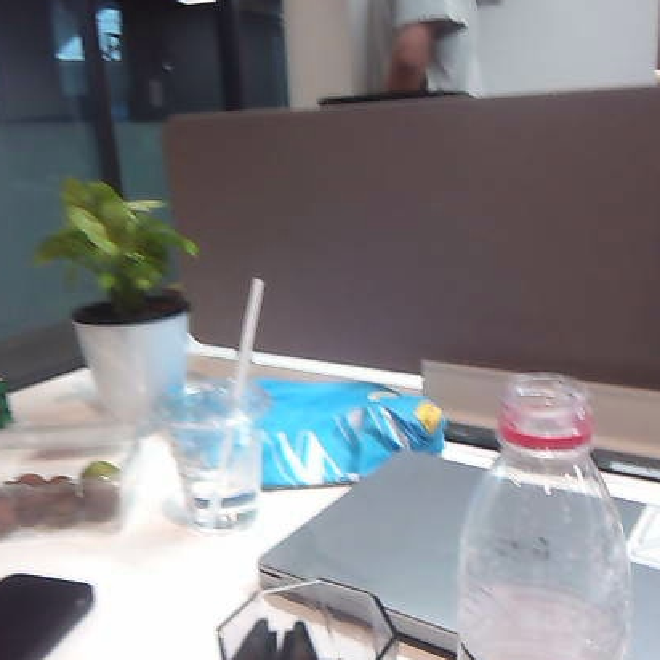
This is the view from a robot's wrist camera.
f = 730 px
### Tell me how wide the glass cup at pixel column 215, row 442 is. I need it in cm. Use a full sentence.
From the image, the width of the glass cup at pixel column 215, row 442 is estimated at 7.0 cm.

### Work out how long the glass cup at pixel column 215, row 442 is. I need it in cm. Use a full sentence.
From one end to the other, the glass cup at pixel column 215, row 442 is roughly 12.4 cm.

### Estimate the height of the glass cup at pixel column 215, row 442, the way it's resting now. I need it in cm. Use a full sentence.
In this pose, the height of the glass cup at pixel column 215, row 442 is 11.0 cm.

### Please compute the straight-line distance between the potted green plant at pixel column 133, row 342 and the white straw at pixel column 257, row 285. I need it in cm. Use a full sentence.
Measured point to point, the potted green plant at pixel column 133, row 342 and the white straw at pixel column 257, row 285 are 24.4 cm apart.

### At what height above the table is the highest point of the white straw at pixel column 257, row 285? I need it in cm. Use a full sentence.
The top of the white straw at pixel column 257, row 285 is 19.0 cm above the table.

